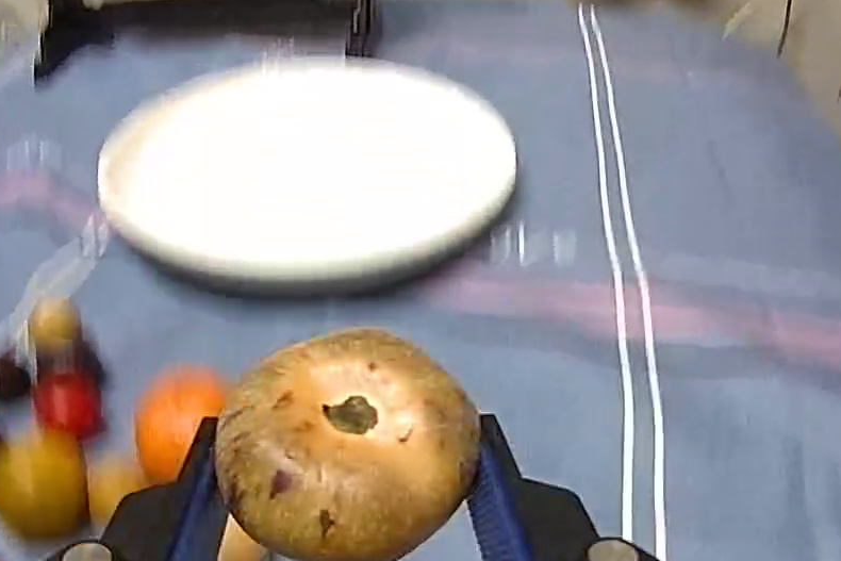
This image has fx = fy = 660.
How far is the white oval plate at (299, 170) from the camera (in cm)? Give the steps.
Actual size ≈ 25.0 cm
Edges: (98, 171), (515, 171)
Size in the image = 515 - 98 = 417 px
Depth = focal length * actual size / size in the image = 660 * 25.0 / 417 = 39.6 cm
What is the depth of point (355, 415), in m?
0.103
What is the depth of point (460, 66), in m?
0.556
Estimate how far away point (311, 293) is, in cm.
32.9
